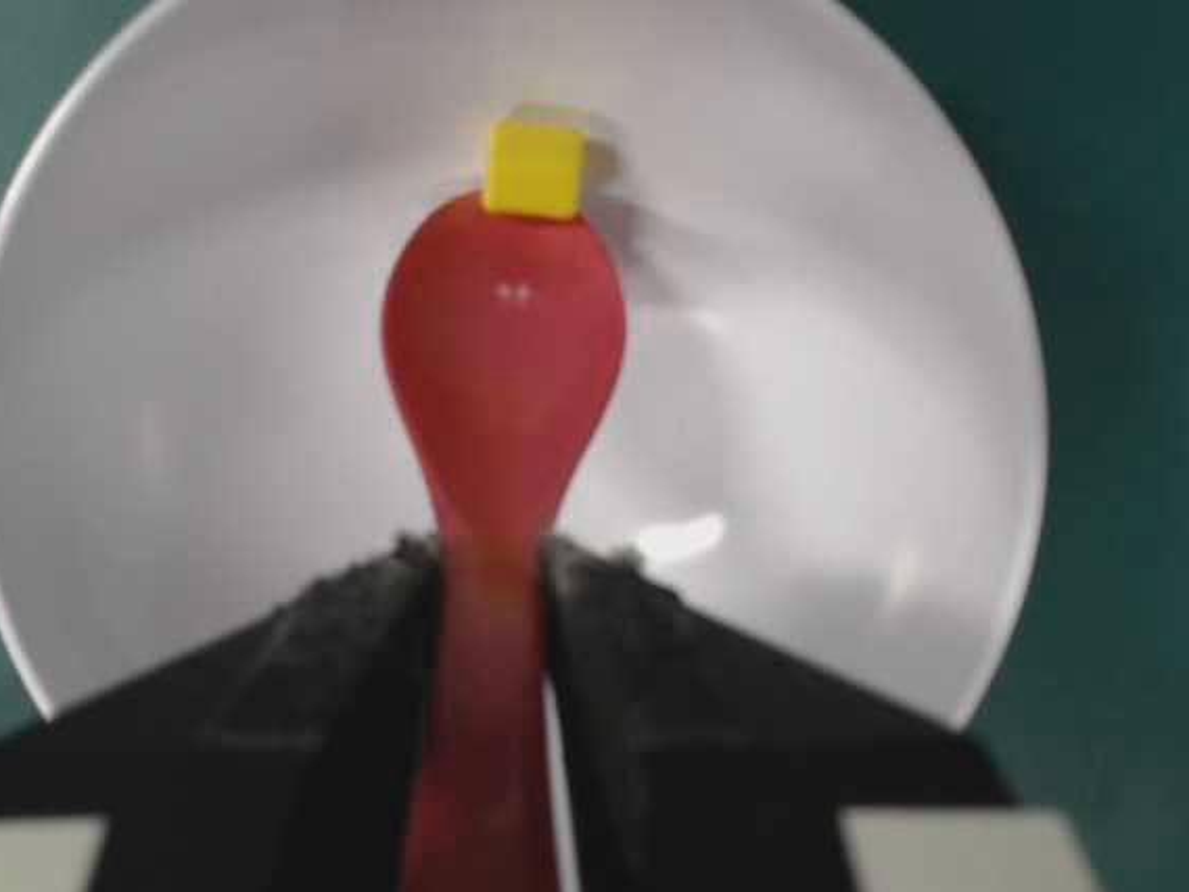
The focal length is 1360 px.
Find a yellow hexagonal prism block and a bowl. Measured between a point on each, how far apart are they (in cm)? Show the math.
Yellow hexagonal prism block: pixel (535, 163), depth ≈ 19.4 cm
Bowl: pixel (168, 418), depth ≈ 23.1 cm
Offset across the image ≈ 7.0 cm
Depth offset = 23.1 - 19.4 = 3.7 cm
Distance = √(offset across the image² + depth offset²) = √(7.0² + 3.7²) = 7.9 cm
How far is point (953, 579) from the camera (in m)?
0.203
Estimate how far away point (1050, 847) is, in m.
0.076
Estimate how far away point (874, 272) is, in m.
0.213
